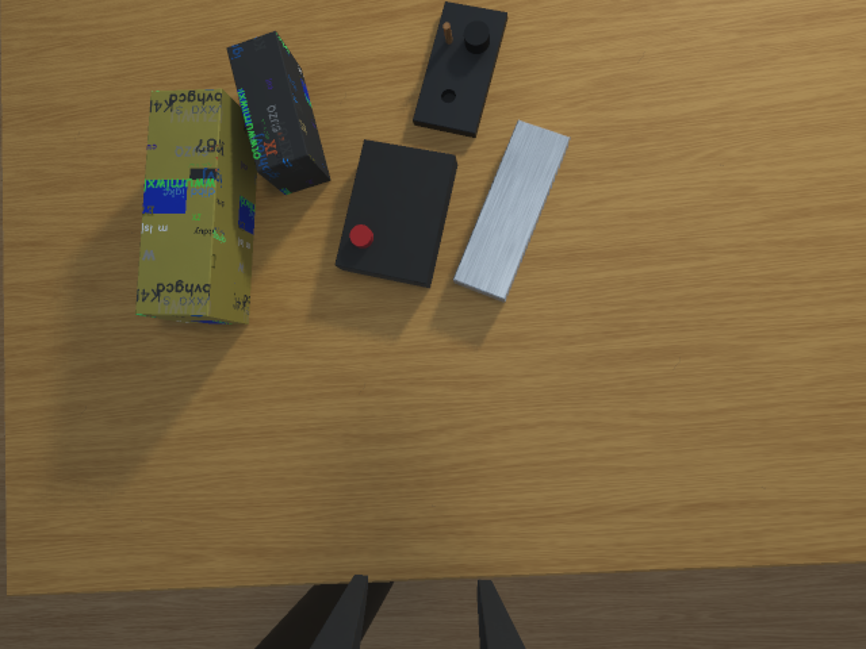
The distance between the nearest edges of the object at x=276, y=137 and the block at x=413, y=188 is 2.4 cm.
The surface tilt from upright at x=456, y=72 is 90 deg.
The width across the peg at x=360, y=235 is 1.5 cm.
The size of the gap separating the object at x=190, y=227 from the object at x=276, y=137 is 0.6 cm.
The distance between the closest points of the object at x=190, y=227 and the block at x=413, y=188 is 7.1 cm.
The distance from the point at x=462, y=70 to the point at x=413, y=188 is 9.8 cm.
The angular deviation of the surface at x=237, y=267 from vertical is 0 deg.
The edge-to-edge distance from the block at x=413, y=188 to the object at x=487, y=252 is 1.7 cm.
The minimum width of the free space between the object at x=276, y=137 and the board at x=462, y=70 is 7.2 cm.
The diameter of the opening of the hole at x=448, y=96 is 1.1 cm.
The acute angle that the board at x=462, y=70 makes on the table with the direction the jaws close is 77 deg.
